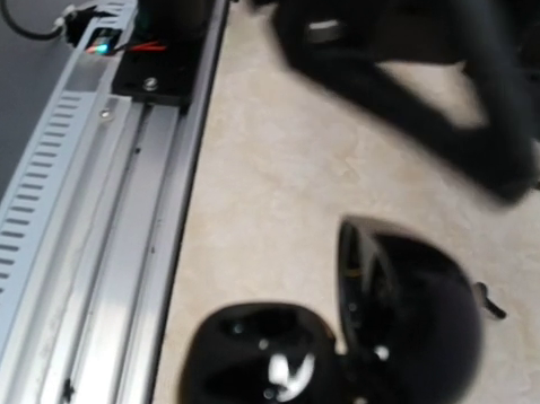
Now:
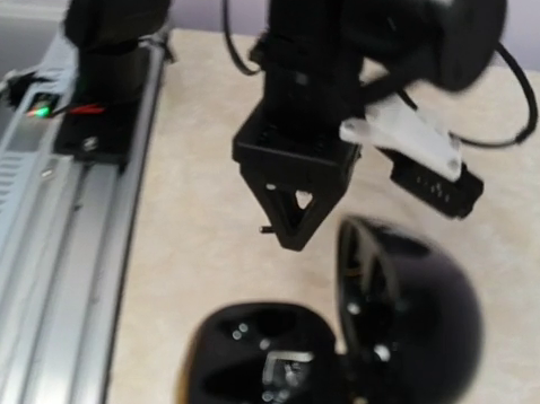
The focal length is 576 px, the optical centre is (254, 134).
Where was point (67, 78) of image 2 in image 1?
[128, 13]
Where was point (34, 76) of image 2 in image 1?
[95, 10]
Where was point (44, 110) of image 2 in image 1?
[104, 46]
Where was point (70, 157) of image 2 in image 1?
[129, 98]
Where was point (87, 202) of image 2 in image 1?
[147, 146]
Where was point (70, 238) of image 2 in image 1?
[128, 184]
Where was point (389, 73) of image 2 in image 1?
moved
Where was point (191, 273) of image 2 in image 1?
[253, 225]
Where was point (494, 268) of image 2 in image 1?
out of view
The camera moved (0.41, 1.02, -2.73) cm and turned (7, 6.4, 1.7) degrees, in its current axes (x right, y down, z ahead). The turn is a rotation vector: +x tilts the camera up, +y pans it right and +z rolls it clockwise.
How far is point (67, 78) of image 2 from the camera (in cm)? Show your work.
Same point in image 1: (128, 13)
Lens distortion: too large to triangulate
Depth by eye ≈ 59.5 cm
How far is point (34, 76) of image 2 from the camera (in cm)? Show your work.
Same point in image 1: (95, 10)
Lens distortion: too large to triangulate
Depth by eye ≈ 58.9 cm
